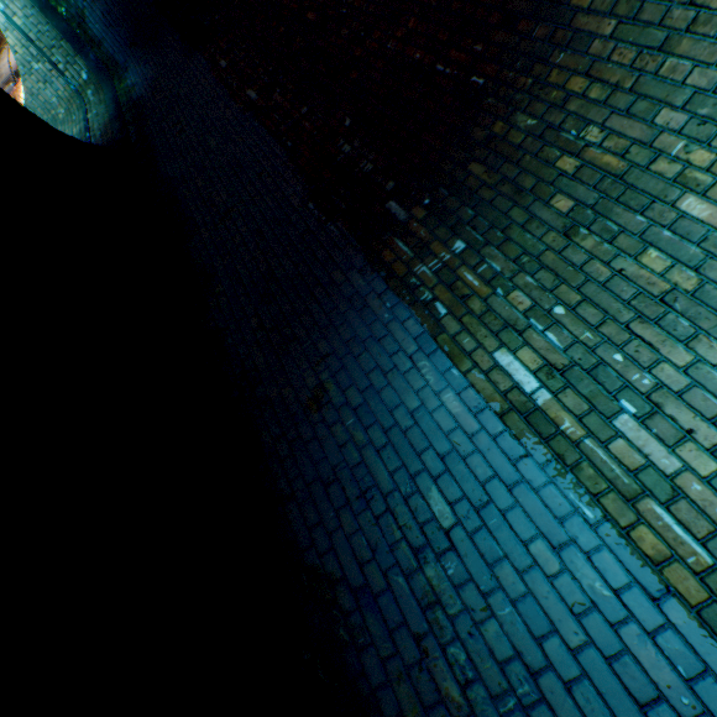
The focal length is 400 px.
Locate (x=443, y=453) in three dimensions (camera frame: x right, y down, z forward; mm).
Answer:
(446, 502, 2074)

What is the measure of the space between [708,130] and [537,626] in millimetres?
2382

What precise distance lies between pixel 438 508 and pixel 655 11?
9.09 ft

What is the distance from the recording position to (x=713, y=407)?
164cm

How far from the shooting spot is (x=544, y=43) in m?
2.55

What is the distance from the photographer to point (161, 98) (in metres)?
6.50

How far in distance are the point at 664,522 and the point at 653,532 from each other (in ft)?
0.19

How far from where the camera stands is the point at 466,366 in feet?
7.33

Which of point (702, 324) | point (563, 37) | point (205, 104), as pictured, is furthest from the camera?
point (205, 104)

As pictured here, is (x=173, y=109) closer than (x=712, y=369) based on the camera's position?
No

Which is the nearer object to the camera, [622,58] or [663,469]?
[663,469]

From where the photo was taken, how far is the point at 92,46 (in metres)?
8.15

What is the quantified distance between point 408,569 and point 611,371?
4.48 feet

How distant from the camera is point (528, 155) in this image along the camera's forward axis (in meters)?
2.53

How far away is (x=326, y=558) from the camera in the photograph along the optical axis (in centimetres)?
208

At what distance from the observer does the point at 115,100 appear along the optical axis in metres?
7.41

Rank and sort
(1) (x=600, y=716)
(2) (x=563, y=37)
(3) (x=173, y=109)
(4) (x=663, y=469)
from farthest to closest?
(3) (x=173, y=109) > (2) (x=563, y=37) > (4) (x=663, y=469) > (1) (x=600, y=716)

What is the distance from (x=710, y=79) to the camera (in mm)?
1891

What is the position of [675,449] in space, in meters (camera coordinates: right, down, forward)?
(1.34, 0.39, 1.65)

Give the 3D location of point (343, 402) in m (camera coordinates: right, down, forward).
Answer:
(-0.10, 0.28, 2.48)

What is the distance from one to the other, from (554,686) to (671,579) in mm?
615

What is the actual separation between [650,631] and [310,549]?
1523 millimetres

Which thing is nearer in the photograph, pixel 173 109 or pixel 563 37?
pixel 563 37
